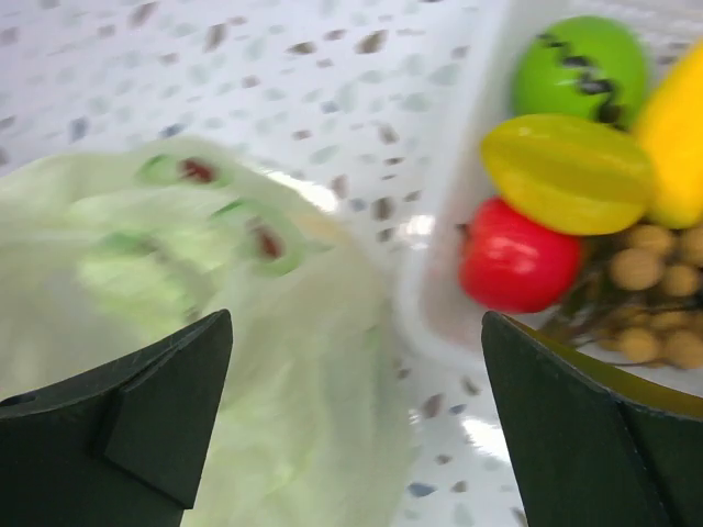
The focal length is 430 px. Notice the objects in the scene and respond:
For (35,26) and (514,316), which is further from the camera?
(35,26)

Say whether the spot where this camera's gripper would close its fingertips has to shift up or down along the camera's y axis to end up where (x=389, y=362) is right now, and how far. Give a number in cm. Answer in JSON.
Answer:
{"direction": "down", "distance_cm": 5.5}

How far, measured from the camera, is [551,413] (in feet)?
0.314

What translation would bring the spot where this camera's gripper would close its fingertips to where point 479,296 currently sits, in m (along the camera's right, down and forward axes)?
(0.074, -0.002, 0.116)

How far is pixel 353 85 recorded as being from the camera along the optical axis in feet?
1.160

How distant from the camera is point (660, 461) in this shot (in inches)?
2.42

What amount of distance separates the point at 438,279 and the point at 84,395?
215 millimetres

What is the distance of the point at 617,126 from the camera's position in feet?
0.846

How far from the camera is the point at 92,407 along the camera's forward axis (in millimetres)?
73

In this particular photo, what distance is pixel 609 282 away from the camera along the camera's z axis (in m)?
0.264

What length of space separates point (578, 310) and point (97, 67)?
0.444 meters

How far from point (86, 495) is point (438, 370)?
0.950 ft

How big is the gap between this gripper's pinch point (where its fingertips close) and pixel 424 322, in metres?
0.096

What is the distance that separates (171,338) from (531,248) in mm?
207

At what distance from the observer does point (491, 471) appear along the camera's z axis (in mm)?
330

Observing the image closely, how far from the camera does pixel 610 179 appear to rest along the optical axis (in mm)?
238

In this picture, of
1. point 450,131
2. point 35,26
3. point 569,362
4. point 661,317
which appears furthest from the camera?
point 35,26

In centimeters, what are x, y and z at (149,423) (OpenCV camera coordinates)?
(-4.5, 3.3, 9.1)

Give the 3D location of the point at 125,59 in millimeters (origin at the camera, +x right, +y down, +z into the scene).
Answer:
(-209, -188, 380)

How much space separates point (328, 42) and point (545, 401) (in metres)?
0.347

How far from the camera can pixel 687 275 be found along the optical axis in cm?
25.3

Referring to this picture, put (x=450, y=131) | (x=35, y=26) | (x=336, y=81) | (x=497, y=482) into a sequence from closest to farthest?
1. (x=450, y=131)
2. (x=497, y=482)
3. (x=336, y=81)
4. (x=35, y=26)

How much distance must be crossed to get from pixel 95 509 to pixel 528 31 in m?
0.311

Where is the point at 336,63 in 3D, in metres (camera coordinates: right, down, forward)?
(-0.020, -0.172, 0.356)

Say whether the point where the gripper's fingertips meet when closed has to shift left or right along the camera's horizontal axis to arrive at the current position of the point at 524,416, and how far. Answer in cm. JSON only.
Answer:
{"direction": "right", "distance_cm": 4.4}

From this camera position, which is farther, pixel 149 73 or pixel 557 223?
pixel 149 73

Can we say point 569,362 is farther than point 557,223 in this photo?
No
